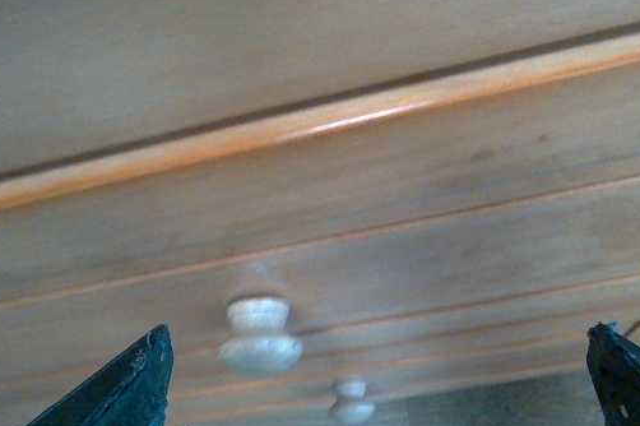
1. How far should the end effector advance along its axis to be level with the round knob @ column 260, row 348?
3 cm
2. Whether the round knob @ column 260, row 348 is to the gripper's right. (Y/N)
N
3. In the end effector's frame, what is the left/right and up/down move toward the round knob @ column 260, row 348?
3 cm to the left, 3 cm down
